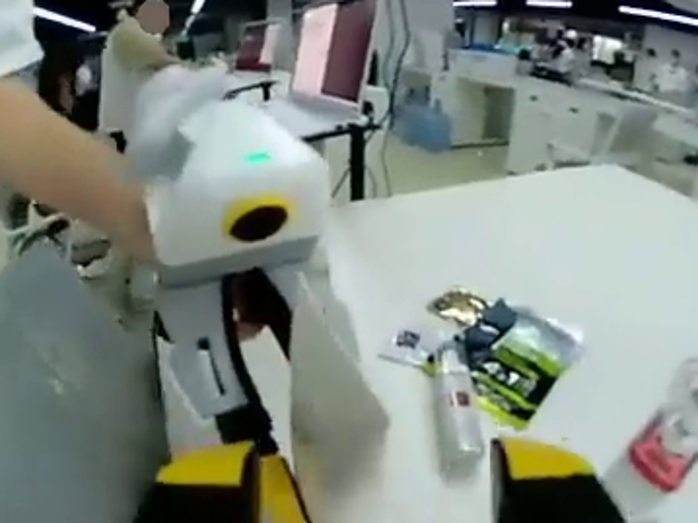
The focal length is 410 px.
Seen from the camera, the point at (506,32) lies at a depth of 15.0 ft.
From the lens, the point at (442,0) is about 13.3 ft away.
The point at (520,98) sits 8.9 ft from the camera.
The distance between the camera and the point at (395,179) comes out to 9.7 ft.
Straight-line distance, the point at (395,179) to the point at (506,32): 11.3 ft.
